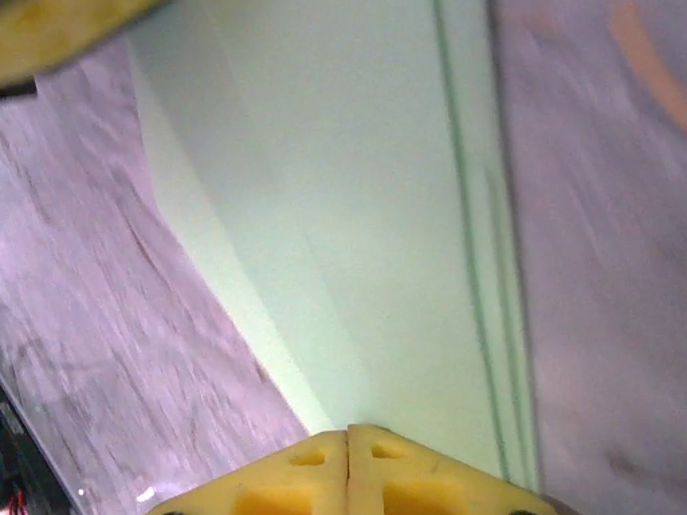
1. The paper at (356, 189) — depth? Roughly is fine.
About 0.08 meters.
2. In this photo, does the spot at pixel (153, 235) lie less than 0.2 meters from the point the shot was taken from? (Y/N)
Y
3. what depth is the spot at pixel (273, 4) at
Roughly is fine.
0.09 meters, roughly.
4. From this vantage point, how far off is the spot at pixel (405, 464)? Roughly is fine.
Estimated at 0.08 meters.
5. I'd like to know the distance between the paper at (356, 189) and the spot at pixel (273, 4). Roughly is fine.
Roughly 0.03 meters.
6. Determine the distance from the spot at pixel (548, 421) to the spot at pixel (521, 106). Roughly is fine.
Just about 0.04 meters.
7. Say the depth of the spot at pixel (521, 106). Roughly is fine.
I'd say 0.06 meters.
